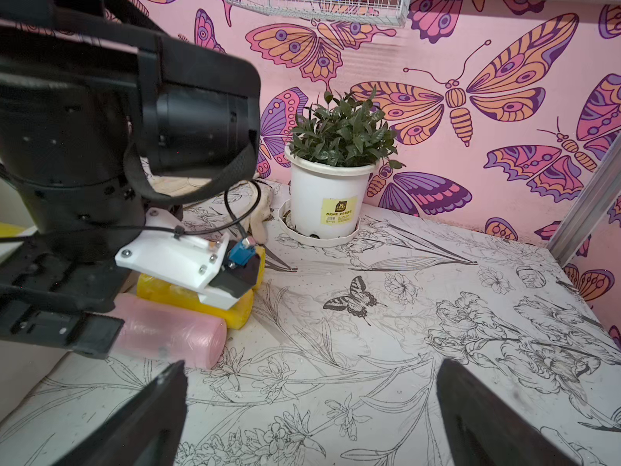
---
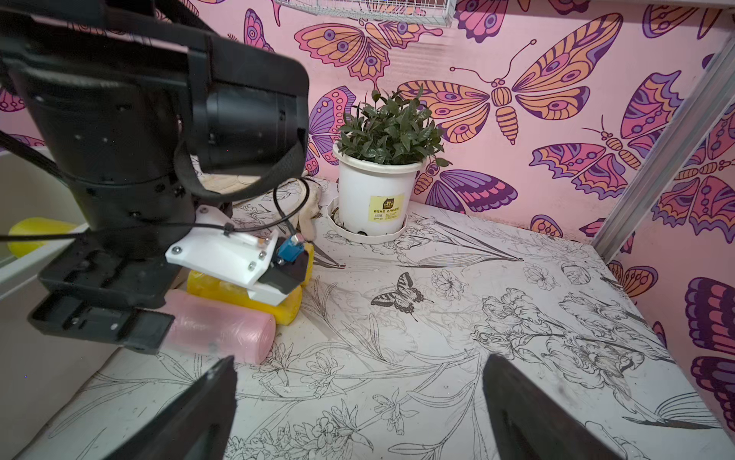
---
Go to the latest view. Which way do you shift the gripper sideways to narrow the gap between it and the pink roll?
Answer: Left.
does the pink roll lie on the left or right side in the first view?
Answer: Left.
